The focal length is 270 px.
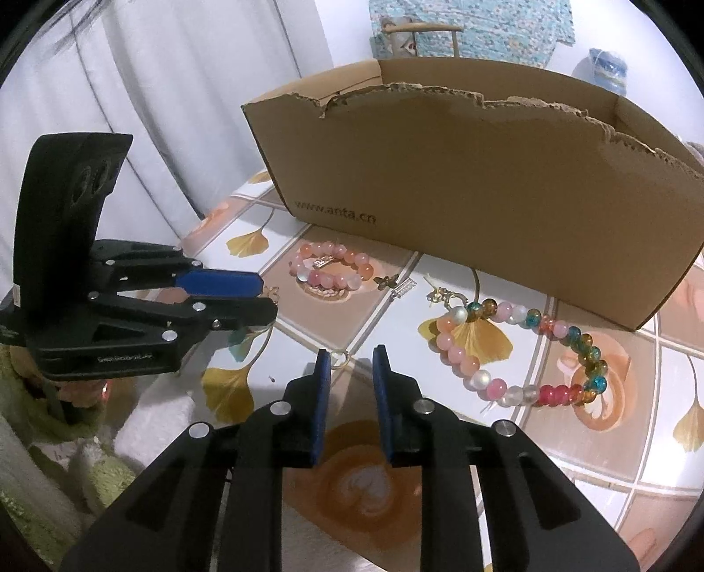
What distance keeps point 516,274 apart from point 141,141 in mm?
1269

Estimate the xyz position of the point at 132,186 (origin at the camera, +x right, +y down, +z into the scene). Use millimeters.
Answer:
(-895, -431, 789)

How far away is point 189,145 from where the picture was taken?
89.5 centimetres

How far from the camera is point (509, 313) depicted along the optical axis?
0.131 m

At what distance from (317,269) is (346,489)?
14.3cm

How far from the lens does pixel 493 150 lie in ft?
0.311

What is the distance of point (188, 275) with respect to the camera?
15.3 cm

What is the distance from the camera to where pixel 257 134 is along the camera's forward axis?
0.560 ft

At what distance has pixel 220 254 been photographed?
0.767 ft

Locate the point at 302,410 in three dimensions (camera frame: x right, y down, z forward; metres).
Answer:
(-0.014, 0.037, 0.078)

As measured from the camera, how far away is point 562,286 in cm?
12.3

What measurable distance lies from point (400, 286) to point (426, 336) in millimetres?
38

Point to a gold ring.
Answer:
(339,360)

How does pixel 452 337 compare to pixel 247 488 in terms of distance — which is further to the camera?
pixel 452 337

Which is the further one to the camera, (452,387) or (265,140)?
(265,140)

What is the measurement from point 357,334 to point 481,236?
90 mm

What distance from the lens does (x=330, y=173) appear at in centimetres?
16.5

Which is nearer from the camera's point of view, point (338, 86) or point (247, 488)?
point (247, 488)
